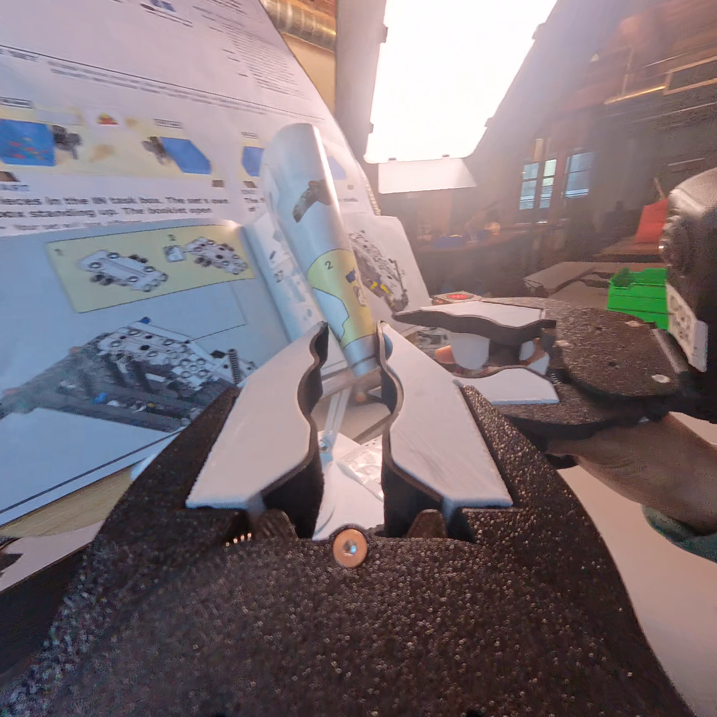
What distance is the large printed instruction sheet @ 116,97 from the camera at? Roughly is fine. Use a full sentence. The depth of the large printed instruction sheet @ 116,97 is 19cm.
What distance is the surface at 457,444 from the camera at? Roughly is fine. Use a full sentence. The depth of the surface at 457,444 is 8cm.
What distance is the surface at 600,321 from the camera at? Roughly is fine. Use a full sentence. The depth of the surface at 600,321 is 18cm.
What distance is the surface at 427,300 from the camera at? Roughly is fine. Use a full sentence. The depth of the surface at 427,300 is 34cm.
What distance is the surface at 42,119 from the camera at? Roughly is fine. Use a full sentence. The depth of the surface at 42,119 is 16cm.
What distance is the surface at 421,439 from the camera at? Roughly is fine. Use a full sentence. The depth of the surface at 421,439 is 8cm.
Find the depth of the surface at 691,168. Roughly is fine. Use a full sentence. The distance between the lens and the surface at 691,168 is 370cm.
